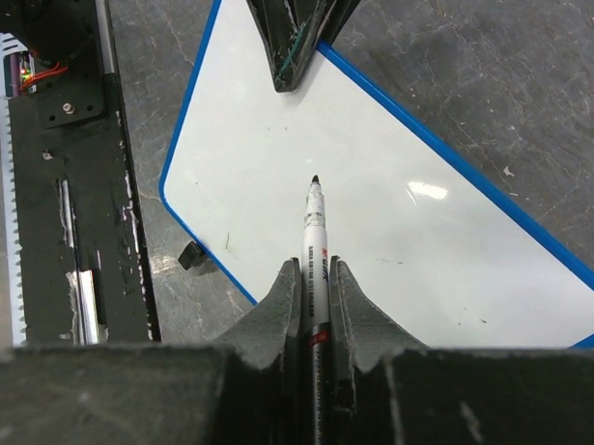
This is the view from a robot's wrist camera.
Q1. Estimate how far from the lens the point at (x=249, y=79) is.
A: 11 inches B: 2 inches C: 3 inches D: 6 inches
A1. A

Q2. what depth is the point at (x=70, y=12) at
A: 17 inches B: 35 inches
A2. A

Q3. In this image, which is closer: the point at (x=99, y=23) or the point at (x=382, y=209)?
A: the point at (x=99, y=23) B: the point at (x=382, y=209)
A3. B

